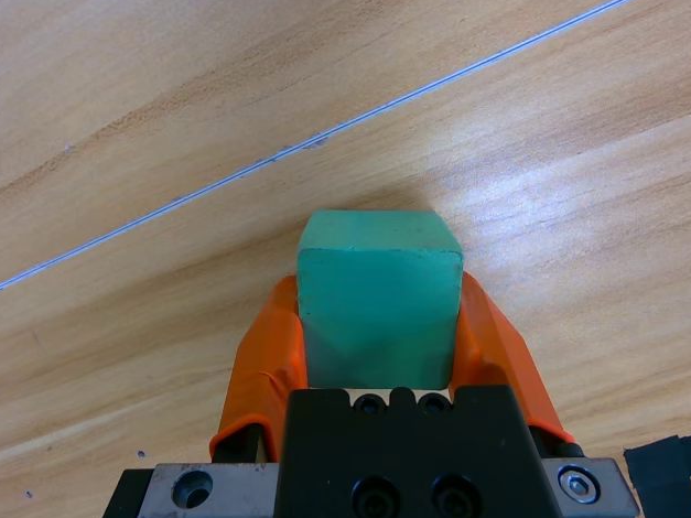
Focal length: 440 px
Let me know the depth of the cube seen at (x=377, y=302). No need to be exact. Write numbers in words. one hundred nine millimetres
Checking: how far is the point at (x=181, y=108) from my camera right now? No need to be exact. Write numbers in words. one hundred thirty-seven millimetres
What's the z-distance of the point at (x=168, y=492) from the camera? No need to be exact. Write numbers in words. seventy-three millimetres
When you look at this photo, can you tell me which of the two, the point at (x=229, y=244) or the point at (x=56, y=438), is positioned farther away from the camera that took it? the point at (x=56, y=438)
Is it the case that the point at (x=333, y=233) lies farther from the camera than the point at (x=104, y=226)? no
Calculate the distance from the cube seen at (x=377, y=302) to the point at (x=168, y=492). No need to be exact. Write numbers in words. sixty millimetres
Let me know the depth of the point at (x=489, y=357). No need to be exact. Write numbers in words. one hundred millimetres
